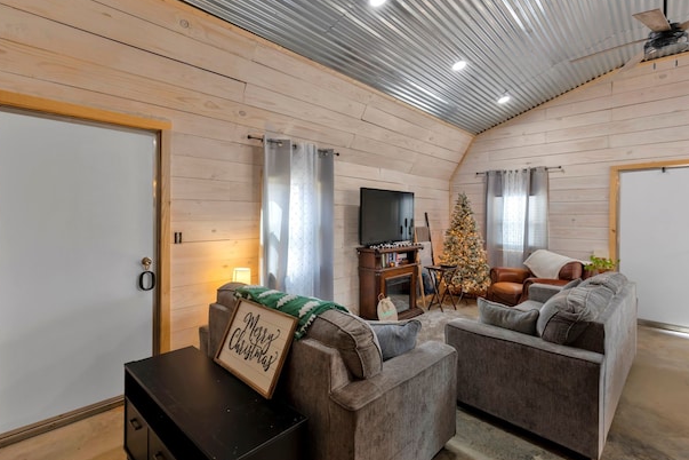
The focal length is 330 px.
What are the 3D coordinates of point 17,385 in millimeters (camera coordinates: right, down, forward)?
(-2033, 963, 2102)

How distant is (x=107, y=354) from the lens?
244cm

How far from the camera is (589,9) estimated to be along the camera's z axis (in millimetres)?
2968

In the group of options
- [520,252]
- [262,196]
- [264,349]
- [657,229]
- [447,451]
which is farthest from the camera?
[520,252]

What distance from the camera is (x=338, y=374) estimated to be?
142 cm

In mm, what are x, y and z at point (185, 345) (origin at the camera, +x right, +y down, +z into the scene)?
(-1345, 971, 2841)

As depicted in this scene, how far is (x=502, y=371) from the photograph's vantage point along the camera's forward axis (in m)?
2.08

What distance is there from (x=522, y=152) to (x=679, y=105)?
1.78 meters

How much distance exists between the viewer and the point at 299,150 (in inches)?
138

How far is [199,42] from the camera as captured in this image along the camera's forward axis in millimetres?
2426

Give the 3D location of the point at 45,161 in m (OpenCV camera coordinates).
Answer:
(-1.90, -0.43, 2.13)

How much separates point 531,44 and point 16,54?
13.5 feet

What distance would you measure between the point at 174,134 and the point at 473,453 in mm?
3019

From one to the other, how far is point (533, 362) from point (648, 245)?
3.66 m

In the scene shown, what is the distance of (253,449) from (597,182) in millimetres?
5321

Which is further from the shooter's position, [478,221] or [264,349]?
[478,221]

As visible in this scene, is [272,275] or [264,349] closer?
[264,349]

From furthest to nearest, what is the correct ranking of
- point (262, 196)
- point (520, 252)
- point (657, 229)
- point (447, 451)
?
point (520, 252)
point (657, 229)
point (262, 196)
point (447, 451)

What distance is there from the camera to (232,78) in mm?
2744

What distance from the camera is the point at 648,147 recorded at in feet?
13.8

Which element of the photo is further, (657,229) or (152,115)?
(657,229)

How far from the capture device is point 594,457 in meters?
1.80

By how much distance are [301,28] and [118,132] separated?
1559mm
